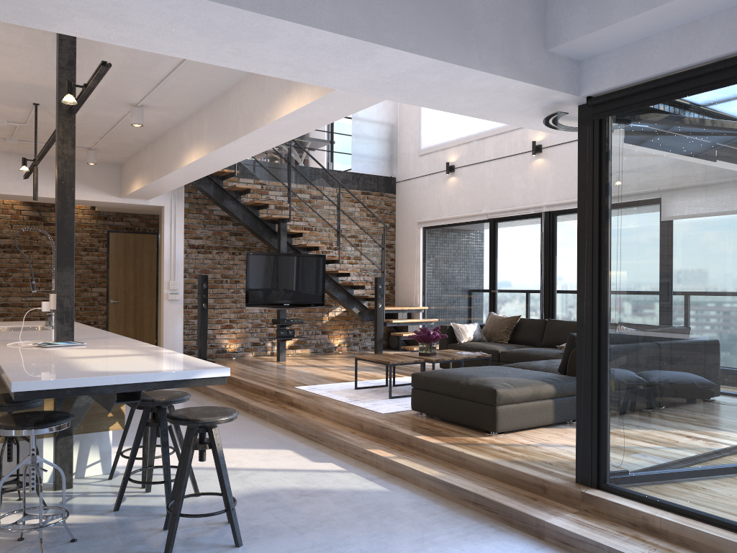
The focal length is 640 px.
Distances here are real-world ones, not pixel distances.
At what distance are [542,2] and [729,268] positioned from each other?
155 cm

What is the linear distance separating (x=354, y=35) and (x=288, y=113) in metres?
1.82

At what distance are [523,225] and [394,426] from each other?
15.4 feet

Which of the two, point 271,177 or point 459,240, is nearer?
point 271,177

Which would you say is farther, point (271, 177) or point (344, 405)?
point (271, 177)

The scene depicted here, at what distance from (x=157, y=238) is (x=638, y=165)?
8.77 metres

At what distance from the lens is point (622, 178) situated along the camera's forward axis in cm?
329

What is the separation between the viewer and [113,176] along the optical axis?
8.48 meters

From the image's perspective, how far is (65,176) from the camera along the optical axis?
12.9 ft

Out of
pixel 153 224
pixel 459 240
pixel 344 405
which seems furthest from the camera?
pixel 153 224

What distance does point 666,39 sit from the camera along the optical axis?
2910 millimetres

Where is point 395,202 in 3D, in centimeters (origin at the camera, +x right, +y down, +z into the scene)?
(47, -144, 1101)

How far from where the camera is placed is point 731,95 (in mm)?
2827

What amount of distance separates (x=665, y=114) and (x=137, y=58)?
11.4 feet

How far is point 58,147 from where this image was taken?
153 inches

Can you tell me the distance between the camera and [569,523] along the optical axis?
3.14m

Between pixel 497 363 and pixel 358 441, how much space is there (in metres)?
2.93

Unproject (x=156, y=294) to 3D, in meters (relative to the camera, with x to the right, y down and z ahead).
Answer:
(-3.49, 0.13, 10.52)

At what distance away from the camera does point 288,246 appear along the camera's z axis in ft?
30.8

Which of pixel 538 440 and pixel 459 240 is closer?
pixel 538 440

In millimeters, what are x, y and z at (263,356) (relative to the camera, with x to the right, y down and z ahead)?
(-1571, 1056, 9573)

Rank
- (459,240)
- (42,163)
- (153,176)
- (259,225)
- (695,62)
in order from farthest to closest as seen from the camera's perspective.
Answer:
(459,240)
(259,225)
(42,163)
(153,176)
(695,62)

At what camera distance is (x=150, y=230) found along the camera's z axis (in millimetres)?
10461
